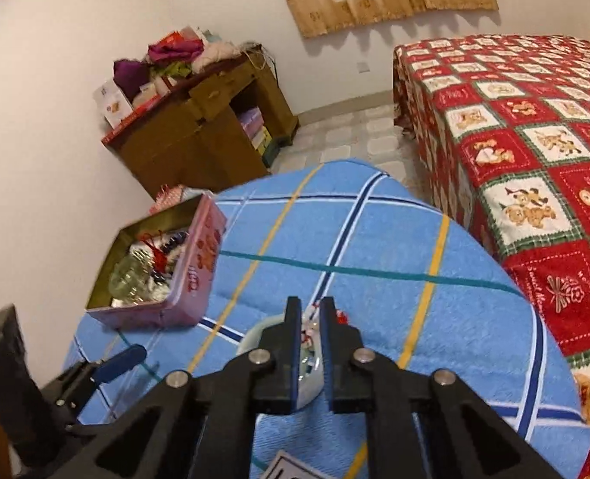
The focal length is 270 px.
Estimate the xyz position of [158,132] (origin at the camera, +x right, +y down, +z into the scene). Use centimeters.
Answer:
(-63.0, -48.8, 102.7)

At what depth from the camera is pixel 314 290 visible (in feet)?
0.661

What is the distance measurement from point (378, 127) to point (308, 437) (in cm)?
176.7

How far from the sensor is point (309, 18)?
1.350 metres

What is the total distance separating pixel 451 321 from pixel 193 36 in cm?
201.5

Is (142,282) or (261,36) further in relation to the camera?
(261,36)

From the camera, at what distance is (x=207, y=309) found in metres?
0.244

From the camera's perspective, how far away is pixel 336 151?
5.143 feet

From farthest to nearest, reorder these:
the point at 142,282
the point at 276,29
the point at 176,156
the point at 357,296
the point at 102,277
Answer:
1. the point at 276,29
2. the point at 176,156
3. the point at 102,277
4. the point at 142,282
5. the point at 357,296

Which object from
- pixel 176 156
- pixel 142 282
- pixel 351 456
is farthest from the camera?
pixel 176 156

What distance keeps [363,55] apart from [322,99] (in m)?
0.508

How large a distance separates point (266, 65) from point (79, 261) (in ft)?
5.714

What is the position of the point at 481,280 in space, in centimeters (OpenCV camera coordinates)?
(11.8, 2.6, 13.6)

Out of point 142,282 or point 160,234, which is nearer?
point 142,282

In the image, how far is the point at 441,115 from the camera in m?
0.360

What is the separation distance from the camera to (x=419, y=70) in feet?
1.652

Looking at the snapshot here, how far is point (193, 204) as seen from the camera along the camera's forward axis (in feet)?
1.040

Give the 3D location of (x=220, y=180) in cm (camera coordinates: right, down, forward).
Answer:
(-35.4, -28.0, 120.0)

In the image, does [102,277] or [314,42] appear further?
[314,42]

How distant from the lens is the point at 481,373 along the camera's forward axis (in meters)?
0.098

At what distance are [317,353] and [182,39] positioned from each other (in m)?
1.909

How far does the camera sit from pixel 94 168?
1.032 m

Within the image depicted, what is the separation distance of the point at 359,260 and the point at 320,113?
207.8 cm
